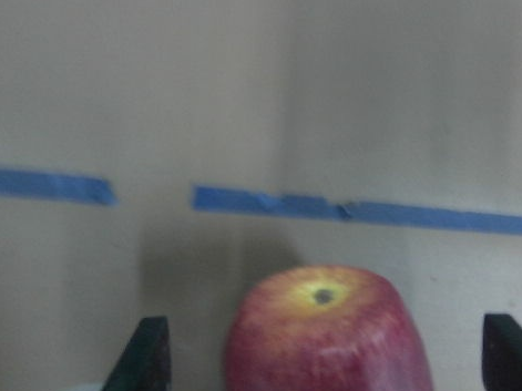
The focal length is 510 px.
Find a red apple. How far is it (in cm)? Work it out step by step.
Pixel: (321, 335)
Opposite edges: (228, 336), (419, 336)
Size in pixels = 419 - 228 = 191 px
Physical size: about 7.6 cm
Distance from the camera = focal length * physical size / size in pixels = 510 * 7.6 / 191 = 20.3 cm
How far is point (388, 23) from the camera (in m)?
0.245
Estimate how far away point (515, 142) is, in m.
0.269
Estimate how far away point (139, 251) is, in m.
0.213
